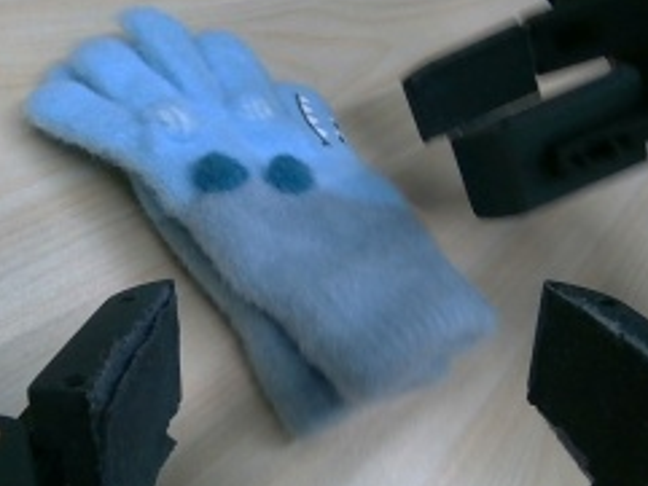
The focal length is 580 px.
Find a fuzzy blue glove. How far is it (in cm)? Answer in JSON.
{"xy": [297, 237], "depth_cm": 14.2}
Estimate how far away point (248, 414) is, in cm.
14.0
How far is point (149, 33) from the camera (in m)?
0.165
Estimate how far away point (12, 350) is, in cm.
12.2
